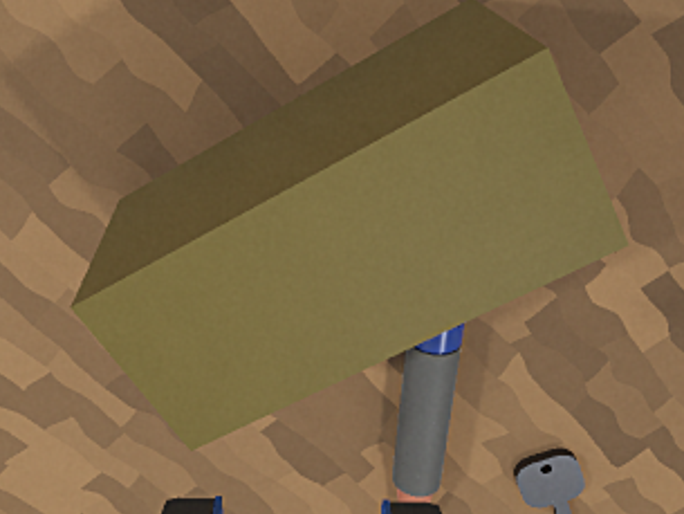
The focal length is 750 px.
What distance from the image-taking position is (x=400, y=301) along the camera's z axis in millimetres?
161

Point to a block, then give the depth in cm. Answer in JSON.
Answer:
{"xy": [348, 225], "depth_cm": 15.2}

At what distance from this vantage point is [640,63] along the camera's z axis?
0.202 m

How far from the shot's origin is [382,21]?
0.626 feet

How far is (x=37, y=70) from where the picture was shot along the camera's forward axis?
188 millimetres

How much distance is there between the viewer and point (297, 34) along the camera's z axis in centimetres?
19.0

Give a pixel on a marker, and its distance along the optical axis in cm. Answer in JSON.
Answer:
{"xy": [424, 416], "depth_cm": 23.1}

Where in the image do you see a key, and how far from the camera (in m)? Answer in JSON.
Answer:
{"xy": [552, 488], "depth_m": 0.266}

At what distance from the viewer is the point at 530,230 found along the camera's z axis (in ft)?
0.512

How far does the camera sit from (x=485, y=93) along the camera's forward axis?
0.142 meters
